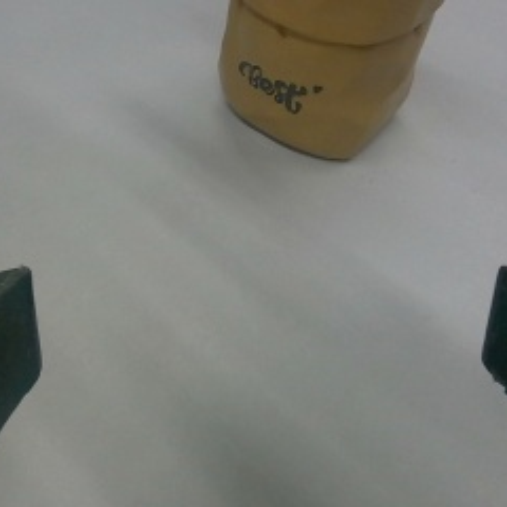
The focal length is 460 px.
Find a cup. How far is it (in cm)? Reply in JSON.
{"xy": [320, 72], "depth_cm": 16.4}
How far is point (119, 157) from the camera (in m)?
0.210
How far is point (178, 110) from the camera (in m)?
0.225
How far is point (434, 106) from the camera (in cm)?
21.7
